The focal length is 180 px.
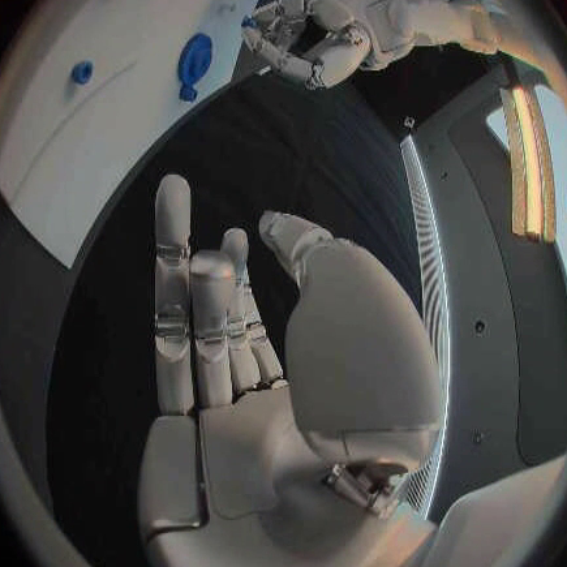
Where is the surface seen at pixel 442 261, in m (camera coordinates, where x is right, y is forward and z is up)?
(1.750, 1.451, 0.199)

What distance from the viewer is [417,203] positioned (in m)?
1.83

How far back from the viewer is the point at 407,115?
184.2 centimetres

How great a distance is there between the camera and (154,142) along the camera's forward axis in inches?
6.94

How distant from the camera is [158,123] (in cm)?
16.2

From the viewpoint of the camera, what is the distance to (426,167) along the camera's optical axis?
5.744ft

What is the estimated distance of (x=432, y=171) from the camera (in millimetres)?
1656

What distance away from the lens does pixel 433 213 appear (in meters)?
1.63

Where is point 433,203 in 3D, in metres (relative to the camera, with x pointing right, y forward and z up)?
(1.885, 1.642, 0.812)

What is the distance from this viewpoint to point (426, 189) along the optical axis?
1748mm

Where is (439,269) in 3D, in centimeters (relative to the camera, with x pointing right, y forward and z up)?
(170.3, 145.5, 12.8)

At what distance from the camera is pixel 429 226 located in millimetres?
1648
